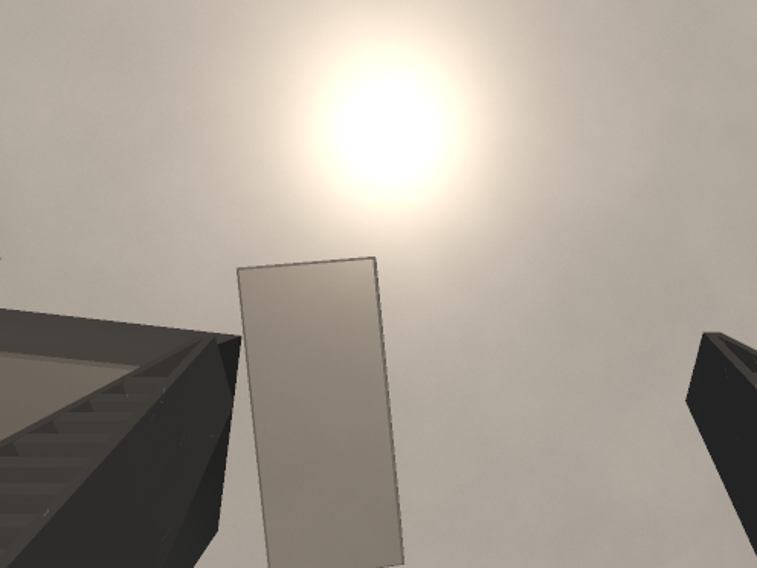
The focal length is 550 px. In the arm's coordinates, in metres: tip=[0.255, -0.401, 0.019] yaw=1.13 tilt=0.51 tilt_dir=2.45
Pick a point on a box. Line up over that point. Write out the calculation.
Box: at (321, 417)
Going straight down, the gripper lands at: (427, 336)
Offset right in the picture ≈ -0.032 m
Offset up in the picture ≈ -0.019 m
Picture right, in the arm's axes = (cos(yaw), sin(yaw)) = (cos(1.13), sin(1.13)) = (0.427, 0.904)
Picture up, in the arm's axes = (-sin(yaw), cos(yaw)) = (-0.904, 0.427)
Move = offset right × picture right + offset up × picture up = -0.032 × (0.427, 0.904) + (-0.019) × (-0.904, 0.427) = (0.004, -0.037) m
New position = tip + move = (0.255, -0.401) + (0.004, -0.037) = (0.259, -0.438) m
Length of the move = √(0.004² + (-0.037)²) = 0.037 m
Lined up before the move (within 0.02 m)? 0.037 ≥ 0.02, so no
